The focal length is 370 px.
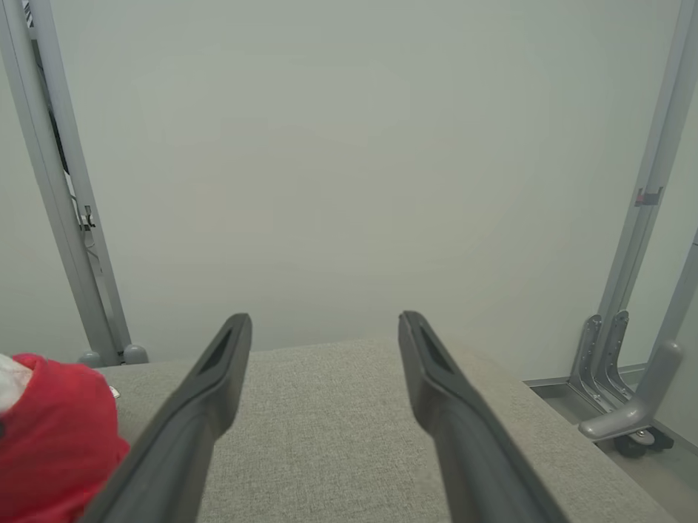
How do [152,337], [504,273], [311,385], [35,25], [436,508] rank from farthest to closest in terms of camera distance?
1. [504,273]
2. [152,337]
3. [35,25]
4. [311,385]
5. [436,508]

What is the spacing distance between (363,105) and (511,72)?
9.98 inches

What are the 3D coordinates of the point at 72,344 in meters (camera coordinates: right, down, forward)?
(-0.491, 0.148, 0.607)

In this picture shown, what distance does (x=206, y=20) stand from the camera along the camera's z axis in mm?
501

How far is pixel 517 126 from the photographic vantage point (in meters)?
0.654

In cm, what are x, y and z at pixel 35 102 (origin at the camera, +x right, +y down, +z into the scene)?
(-45.1, -23.0, 48.2)

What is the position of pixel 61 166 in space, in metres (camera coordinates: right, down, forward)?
(-0.441, -0.145, 0.520)

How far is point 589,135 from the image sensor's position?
0.687m

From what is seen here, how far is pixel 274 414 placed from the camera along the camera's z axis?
31.6 cm

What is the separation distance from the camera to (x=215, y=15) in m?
0.502

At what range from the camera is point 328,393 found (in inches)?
13.63

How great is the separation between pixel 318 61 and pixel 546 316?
680mm

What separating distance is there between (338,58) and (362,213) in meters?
0.247

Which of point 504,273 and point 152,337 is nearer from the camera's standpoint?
point 152,337

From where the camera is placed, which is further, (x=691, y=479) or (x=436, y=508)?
(x=691, y=479)

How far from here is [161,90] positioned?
51.8cm

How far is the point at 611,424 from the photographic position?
0.718 meters

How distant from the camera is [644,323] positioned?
0.841 metres

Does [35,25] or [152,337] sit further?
[152,337]

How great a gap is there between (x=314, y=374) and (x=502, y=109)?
0.541 m

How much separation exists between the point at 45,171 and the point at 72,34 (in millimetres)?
201

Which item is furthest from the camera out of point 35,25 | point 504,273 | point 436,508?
point 504,273

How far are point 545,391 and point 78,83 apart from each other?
1.083 metres
